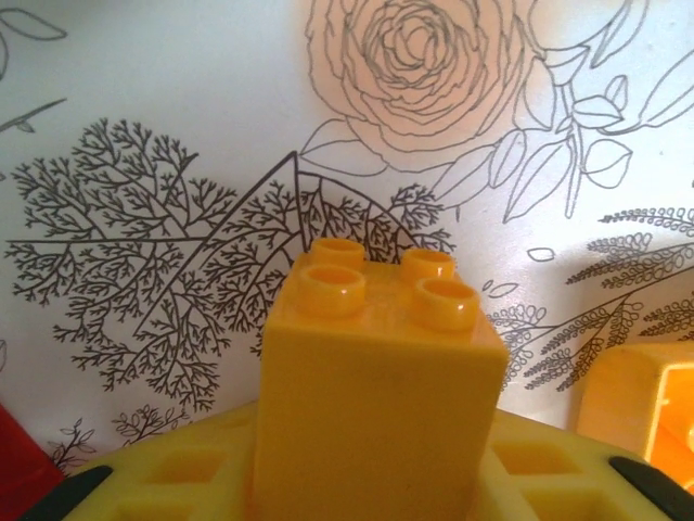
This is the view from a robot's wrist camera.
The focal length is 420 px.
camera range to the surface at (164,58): 7.1 cm
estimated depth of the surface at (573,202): 8.1 cm
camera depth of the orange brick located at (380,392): 5.8 cm
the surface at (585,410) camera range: 8.8 cm
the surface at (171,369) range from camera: 9.0 cm
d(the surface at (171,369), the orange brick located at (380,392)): 5.3 cm
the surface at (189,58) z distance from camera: 7.1 cm
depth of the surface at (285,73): 7.3 cm
